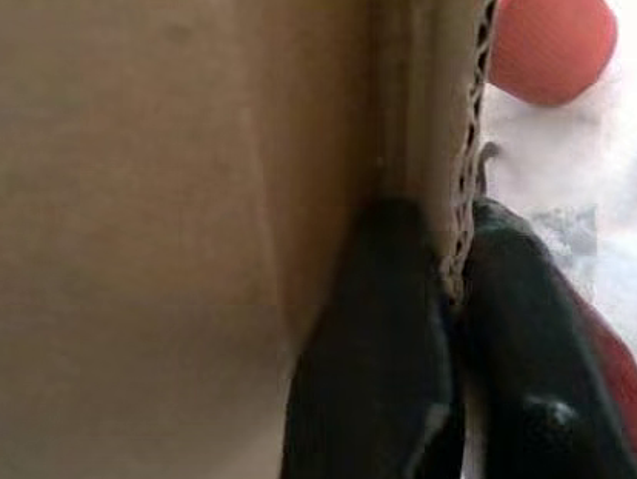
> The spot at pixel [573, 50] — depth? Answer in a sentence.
I'd estimate 0.765m.
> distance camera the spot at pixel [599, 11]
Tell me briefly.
Maybe 0.769m.
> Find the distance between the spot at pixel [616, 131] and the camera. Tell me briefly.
Estimated at 0.901m.
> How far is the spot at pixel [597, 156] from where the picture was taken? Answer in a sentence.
It's roughly 0.877m from the lens.
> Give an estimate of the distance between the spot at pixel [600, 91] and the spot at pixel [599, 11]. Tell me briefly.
About 0.142m apart.
